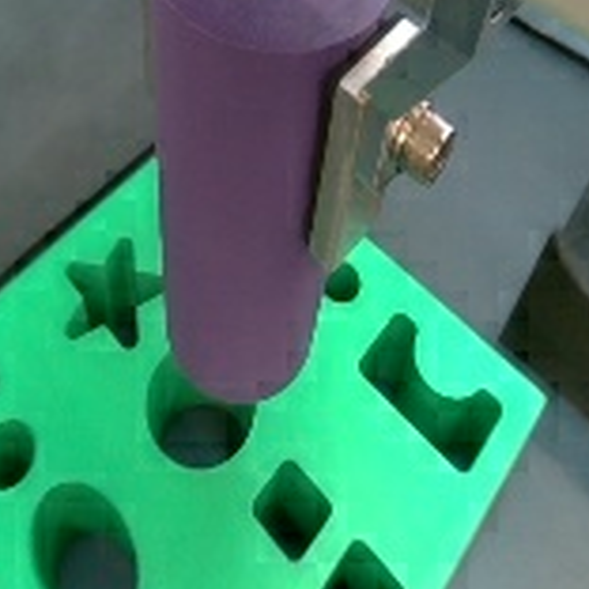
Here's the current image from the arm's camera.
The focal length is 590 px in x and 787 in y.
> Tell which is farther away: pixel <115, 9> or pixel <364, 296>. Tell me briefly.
For pixel <115, 9> versus pixel <364, 296>, the deeper object is pixel <115, 9>.
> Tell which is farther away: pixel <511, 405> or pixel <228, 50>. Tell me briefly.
For pixel <511, 405> versus pixel <228, 50>, the deeper object is pixel <511, 405>.
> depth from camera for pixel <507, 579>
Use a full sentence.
The estimated depth of pixel <507, 579> from the camera is 0.307 m.
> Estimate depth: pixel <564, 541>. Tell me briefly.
The camera's distance to pixel <564, 541> comes out to 0.320 m.
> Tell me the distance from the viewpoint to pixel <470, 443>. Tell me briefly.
Pixel <470, 443> appears at a camera distance of 0.317 m.
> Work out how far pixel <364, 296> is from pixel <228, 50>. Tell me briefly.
The 3D distance between pixel <364, 296> and pixel <228, 50> comes to 0.220 m.
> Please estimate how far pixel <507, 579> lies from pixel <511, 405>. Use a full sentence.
In the real scene, pixel <507, 579> and pixel <511, 405> are separated by 0.066 m, point to point.
